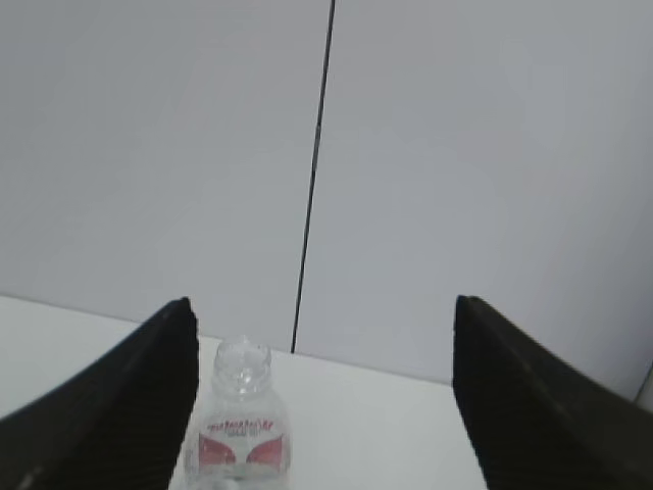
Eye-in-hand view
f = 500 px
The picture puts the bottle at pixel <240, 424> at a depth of 10.5 inches.
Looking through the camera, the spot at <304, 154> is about 19.1 inches away.
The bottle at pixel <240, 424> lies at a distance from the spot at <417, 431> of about 11.8 inches.
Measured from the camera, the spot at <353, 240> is 20.4 inches away.
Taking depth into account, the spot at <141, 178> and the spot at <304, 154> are 6.9 inches apart.
